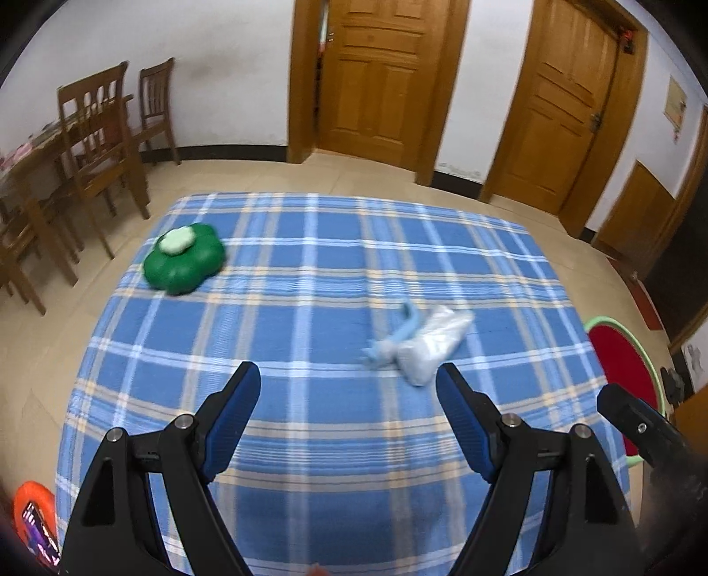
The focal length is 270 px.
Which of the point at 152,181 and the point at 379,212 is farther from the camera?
the point at 152,181

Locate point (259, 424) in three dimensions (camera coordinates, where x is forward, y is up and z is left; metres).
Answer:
(0.165, -0.090, 0.063)

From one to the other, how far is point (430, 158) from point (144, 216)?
69.84 inches

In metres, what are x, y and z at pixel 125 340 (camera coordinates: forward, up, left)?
(0.187, -0.044, 0.212)

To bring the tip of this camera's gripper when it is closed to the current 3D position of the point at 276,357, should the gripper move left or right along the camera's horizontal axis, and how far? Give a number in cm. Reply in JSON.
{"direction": "left", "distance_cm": 5.7}

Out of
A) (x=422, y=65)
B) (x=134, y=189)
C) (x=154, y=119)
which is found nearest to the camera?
(x=134, y=189)

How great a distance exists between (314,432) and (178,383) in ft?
0.373

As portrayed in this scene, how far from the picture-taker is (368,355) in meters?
0.211

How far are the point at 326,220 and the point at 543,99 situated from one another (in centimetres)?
198.7

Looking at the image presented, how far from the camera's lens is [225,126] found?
5.042 ft

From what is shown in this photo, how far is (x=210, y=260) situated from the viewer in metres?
0.239

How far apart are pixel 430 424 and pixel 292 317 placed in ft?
0.463

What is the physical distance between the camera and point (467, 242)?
12.90 inches

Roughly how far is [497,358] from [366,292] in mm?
138

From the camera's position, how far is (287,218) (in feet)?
1.056

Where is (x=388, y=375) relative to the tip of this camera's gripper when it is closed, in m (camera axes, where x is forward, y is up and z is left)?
(0.070, -0.028, -0.029)

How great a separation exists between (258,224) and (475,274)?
263 mm

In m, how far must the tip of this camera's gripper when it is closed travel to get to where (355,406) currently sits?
0.069

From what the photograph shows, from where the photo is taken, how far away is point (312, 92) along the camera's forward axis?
4.855ft

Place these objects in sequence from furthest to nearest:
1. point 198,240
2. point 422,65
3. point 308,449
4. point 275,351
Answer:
point 422,65 > point 198,240 > point 275,351 > point 308,449

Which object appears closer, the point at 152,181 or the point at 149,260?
the point at 149,260

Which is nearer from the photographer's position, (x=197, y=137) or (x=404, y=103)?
(x=404, y=103)

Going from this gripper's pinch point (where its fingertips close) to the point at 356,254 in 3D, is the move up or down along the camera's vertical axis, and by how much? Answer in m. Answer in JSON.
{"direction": "up", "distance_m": 0.076}

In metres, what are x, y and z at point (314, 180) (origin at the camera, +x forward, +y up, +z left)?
(1.550, 0.685, 0.219)

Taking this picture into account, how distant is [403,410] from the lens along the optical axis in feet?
0.599

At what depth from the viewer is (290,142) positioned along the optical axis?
5.245ft

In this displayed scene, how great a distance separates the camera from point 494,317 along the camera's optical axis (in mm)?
248
